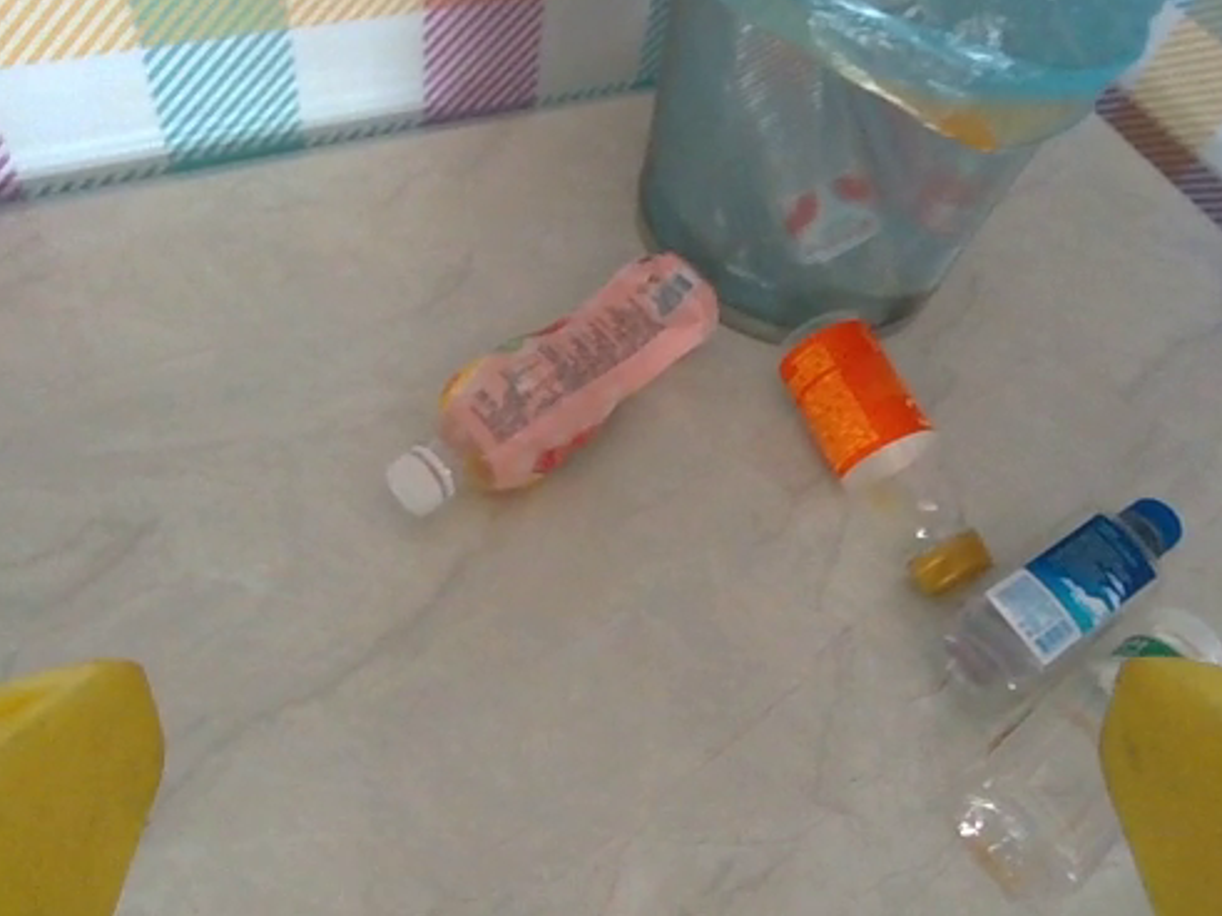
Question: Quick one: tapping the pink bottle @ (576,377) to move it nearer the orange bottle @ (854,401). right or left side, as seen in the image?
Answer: left

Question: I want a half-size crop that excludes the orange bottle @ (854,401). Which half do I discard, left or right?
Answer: right

